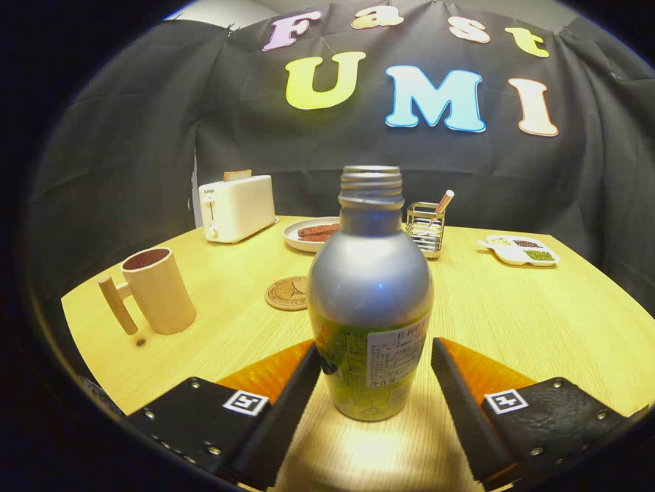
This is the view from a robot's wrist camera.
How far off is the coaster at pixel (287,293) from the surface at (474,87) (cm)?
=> 83.4
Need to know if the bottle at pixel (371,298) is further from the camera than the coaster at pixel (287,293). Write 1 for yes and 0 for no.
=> 0
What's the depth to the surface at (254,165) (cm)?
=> 90.9
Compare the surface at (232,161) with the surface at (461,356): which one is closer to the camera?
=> surface at (461,356)
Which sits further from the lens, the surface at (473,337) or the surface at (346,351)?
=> surface at (473,337)
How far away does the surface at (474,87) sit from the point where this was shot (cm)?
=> 48.9
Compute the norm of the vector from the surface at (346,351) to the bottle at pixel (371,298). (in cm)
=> 3.6
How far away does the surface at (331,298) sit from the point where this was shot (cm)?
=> 9.5
